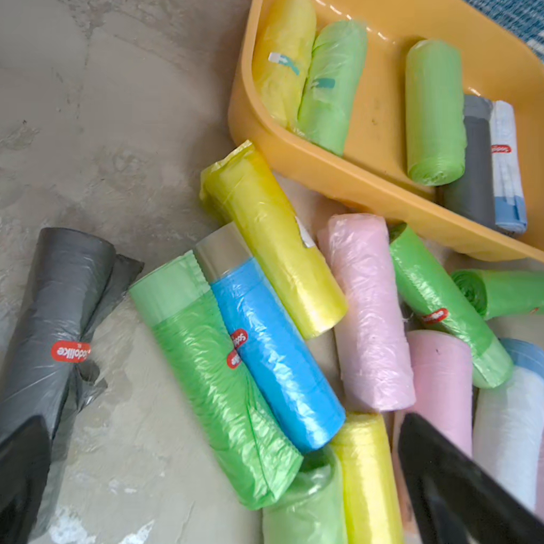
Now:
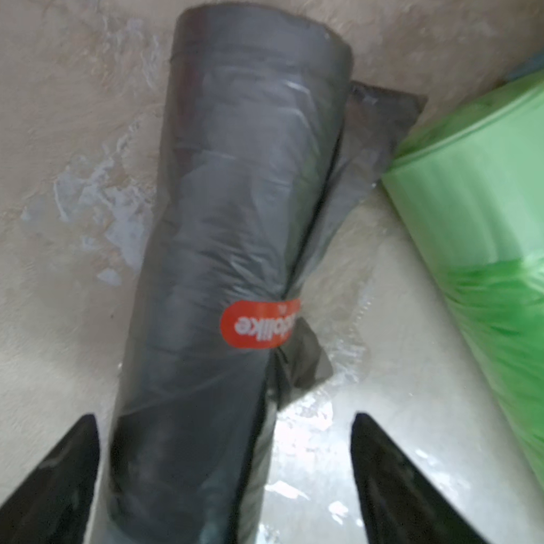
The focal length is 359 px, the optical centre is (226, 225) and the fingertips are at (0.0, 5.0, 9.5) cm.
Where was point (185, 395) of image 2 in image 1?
[30, 387]
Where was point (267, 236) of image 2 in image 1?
[74, 315]
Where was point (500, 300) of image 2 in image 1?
[165, 337]
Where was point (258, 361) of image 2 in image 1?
[66, 368]
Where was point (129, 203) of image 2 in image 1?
[1, 310]
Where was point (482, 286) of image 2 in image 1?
[159, 332]
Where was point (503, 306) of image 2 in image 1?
[166, 339]
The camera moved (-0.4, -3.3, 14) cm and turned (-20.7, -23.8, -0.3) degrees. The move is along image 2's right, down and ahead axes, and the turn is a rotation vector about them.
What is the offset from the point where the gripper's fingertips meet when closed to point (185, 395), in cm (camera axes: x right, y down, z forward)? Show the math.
Same point in image 1: (30, 387)
Lens distortion: small
Without the rotation = (30, 387) rotated by (20.7, 23.8, 0.3) degrees = (204, 236)
Shift in y = 236 - 395 = -159 px
Pixels from centre = 236 - 225 = 11 px
Depth = (focal length · move down - pixels from centre · move ahead) / shift = (359 · (-3.3) - 11 · 14) / (-159) = (-1184.7 - 154) / (-159) = -1338.7 / (-159) = 8.4 cm
Right of the camera ≈ -1.0 cm
Down from the camera ≈ 3.7 cm
From the fingertips = (right, down, depth) - fingertips = (-1.0, 3.7, 8.4) - (0.0, 5.0, 9.5) = (-1.0, -1.3, -1.1) cm
Between the fingers? maybe
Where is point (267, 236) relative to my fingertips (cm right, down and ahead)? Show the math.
Same point in image 1: (74, 315)
Lens distortion: small, but non-square pixels can throw off triangulation
Estimated depth ≈ 7.7 cm
Right of the camera = (x - centre x) · depth / focal length = (267 - 226) · 7.7 / 359 = 0.9 cm
Down from the camera = (y - centre y) · depth / focal length = (236 - 225) · 7.7 / 359 = 0.2 cm
From the fingertips = (right, down, depth) - fingertips = (0.9, 0.2, 7.7) - (0.0, 5.0, 9.5) = (0.9, -4.8, -1.8) cm
Between the fingers? no
